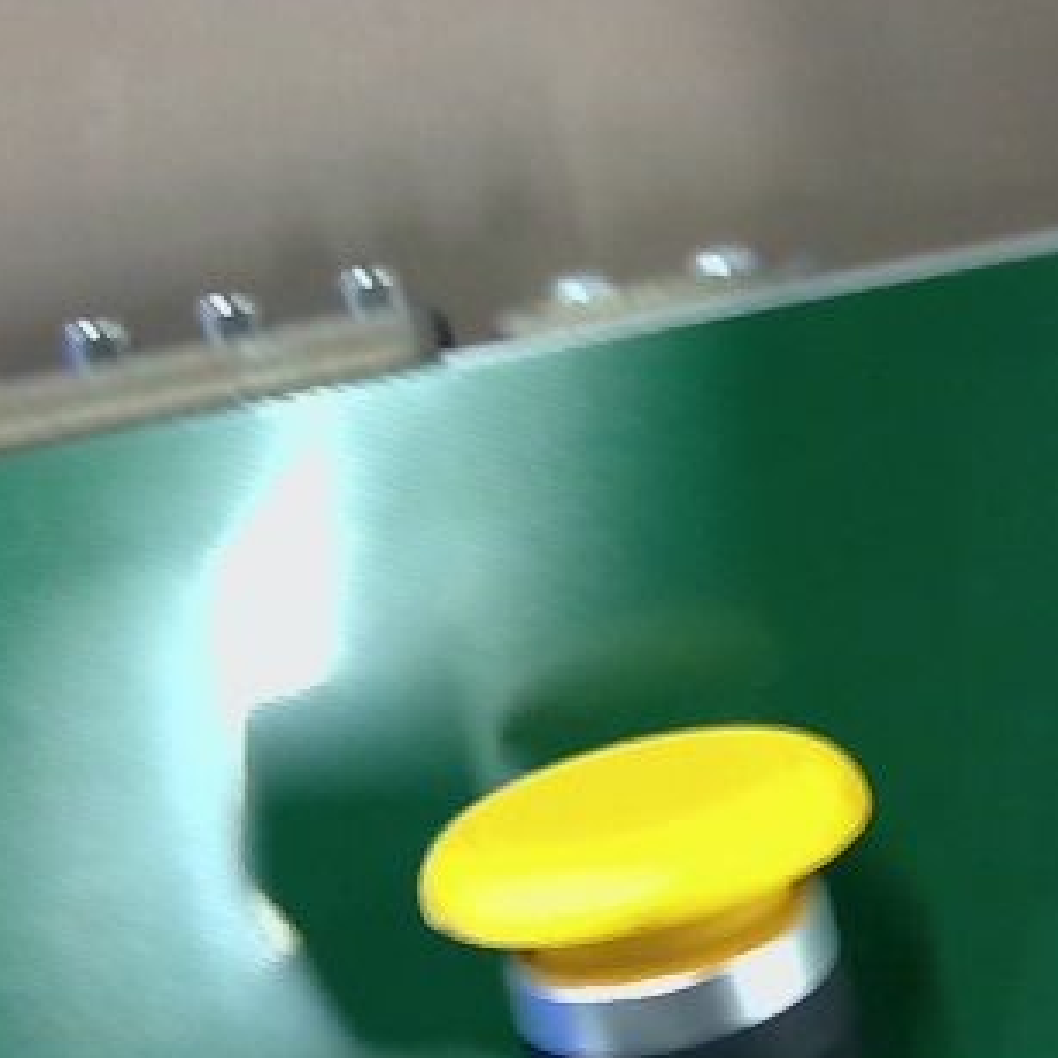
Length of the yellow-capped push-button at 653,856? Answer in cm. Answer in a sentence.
My estimate is 4.1 centimetres.
